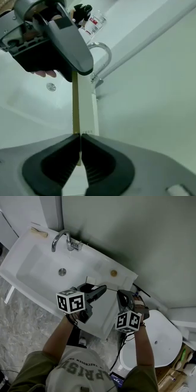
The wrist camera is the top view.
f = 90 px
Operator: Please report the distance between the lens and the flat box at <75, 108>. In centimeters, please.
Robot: About 11.6 centimeters from the camera.
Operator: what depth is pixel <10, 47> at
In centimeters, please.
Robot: Pixel <10, 47> sits about 8.3 centimeters away.
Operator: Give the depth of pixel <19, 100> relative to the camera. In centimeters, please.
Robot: Close to 23.6 centimeters.
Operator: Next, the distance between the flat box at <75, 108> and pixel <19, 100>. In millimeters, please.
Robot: That's roughly 260 millimeters.
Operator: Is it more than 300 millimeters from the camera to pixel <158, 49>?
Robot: yes
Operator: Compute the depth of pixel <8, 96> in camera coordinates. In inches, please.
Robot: Estimated at 8.1 inches.
